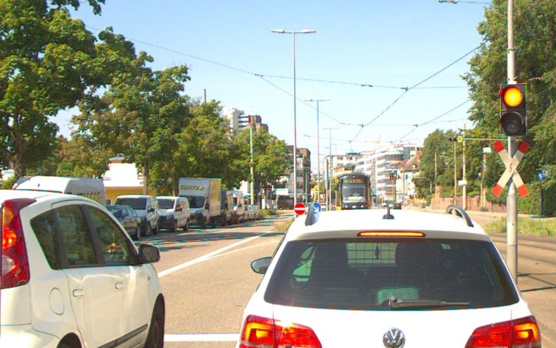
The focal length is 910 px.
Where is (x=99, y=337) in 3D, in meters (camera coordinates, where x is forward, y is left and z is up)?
(6.48, 1.24, -1.09)

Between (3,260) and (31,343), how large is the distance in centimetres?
49

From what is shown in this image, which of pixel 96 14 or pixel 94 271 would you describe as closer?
pixel 94 271

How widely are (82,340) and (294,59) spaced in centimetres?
4374

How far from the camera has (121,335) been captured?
7036mm

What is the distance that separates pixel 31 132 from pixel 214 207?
89.0ft

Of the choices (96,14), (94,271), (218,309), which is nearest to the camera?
(94,271)

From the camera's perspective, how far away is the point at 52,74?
34133mm

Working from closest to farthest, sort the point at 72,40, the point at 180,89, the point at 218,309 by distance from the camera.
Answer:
1. the point at 218,309
2. the point at 72,40
3. the point at 180,89

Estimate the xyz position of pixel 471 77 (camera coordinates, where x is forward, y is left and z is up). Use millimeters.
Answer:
(62133, -13410, 6383)

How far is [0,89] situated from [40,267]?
104 ft

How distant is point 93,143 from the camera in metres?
46.9

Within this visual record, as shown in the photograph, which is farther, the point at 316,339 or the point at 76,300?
the point at 76,300

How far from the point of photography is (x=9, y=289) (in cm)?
543

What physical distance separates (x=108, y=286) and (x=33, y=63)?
26.9m

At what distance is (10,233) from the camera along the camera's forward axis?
558 cm

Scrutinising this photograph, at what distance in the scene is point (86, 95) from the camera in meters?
41.1

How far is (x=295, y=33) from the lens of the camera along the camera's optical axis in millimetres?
49321

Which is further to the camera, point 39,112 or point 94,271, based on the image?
point 39,112

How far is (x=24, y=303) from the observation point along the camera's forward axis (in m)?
5.46

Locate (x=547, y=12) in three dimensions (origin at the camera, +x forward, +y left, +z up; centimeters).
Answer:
(5402, -1634, 936)

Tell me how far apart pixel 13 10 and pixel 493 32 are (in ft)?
108

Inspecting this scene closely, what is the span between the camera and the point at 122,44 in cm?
3759
